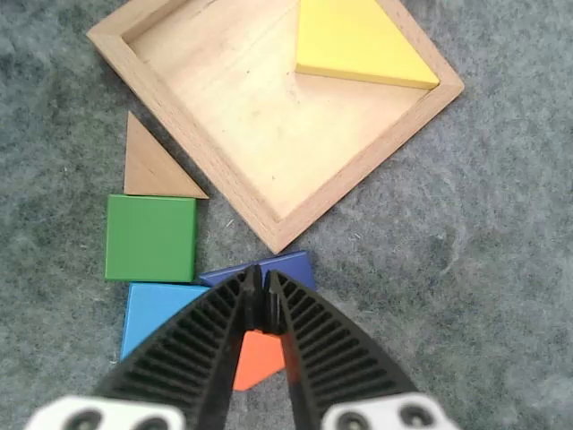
Say which is nearer to the lens: the surface at (566, 355) or the surface at (98, 338). Reply in plain English. Looks like the surface at (98, 338).
how far away is the surface at (455, 371) from the camera in this shot
Give it in cm. Reply in plain English. Roughly 20.2 cm from the viewpoint.
Now find how far the surface at (175, 47) is from the surface at (417, 90). Give it in cm. Reply in plain English. It's about 12.1 cm.
how far away is the surface at (333, 119) from the surface at (68, 210)
Give it in cm. Reply in plain English. Around 12.9 cm.
Find the real distance, not the image one, between the surface at (98, 338) and the surface at (455, 371). Give it in cm. Reply in plain English. Somewhere around 16.9 cm.
how far away is the surface at (333, 119) from the camera in this shot
Give it in cm. Reply in plain English. That's 20.0 cm.
